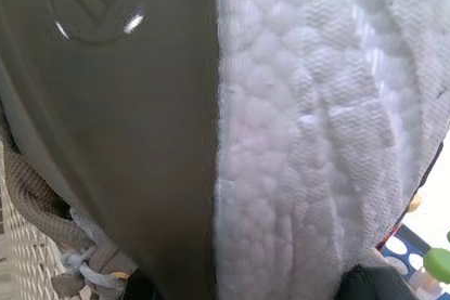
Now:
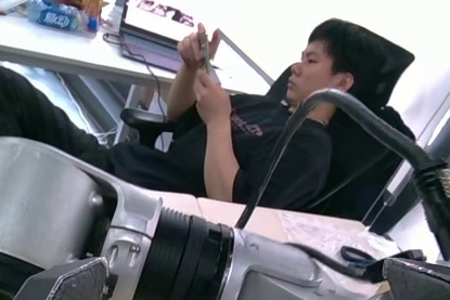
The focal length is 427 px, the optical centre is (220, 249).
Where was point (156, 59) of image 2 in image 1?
out of view
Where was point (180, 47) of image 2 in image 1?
out of view
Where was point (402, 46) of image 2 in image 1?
out of view
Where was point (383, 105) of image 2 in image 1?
out of view
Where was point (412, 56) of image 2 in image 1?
out of view
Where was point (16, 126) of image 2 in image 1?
out of view
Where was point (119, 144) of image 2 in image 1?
out of view
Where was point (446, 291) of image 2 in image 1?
on the gripper
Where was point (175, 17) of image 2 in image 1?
out of view
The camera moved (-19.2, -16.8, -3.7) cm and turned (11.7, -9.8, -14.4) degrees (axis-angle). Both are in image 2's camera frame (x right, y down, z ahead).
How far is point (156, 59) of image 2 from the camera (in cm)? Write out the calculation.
Same point in image 1: out of view, so can't triangulate
Estimated depth ≈ 132.3 cm
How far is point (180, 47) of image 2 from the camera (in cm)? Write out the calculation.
Same point in image 1: out of view, so can't triangulate
Estimated depth ≈ 114.1 cm
